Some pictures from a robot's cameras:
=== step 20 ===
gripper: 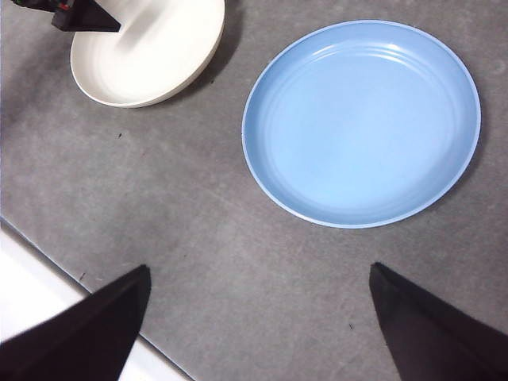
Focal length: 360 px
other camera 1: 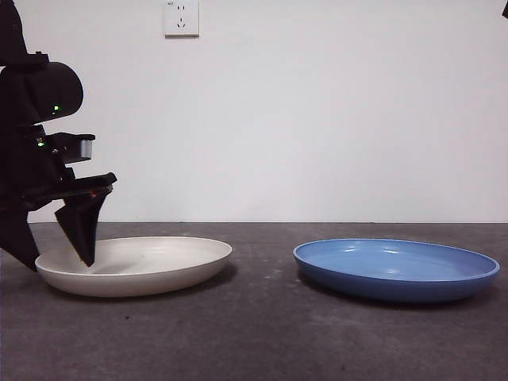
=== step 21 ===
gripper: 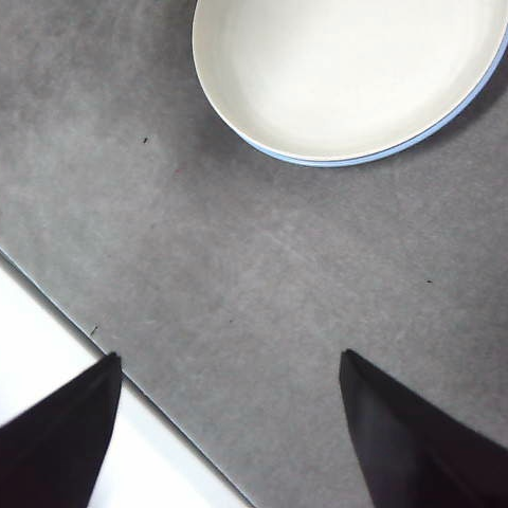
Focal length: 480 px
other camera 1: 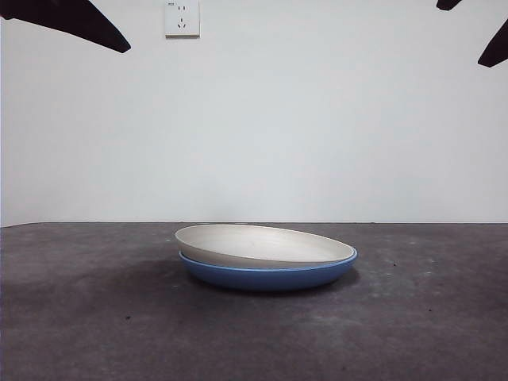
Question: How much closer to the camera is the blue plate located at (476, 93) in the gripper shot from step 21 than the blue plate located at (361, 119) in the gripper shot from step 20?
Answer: 6 centimeters

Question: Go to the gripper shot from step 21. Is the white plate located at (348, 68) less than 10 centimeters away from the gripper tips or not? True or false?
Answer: false

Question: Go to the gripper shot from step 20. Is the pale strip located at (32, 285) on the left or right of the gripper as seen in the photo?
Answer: left

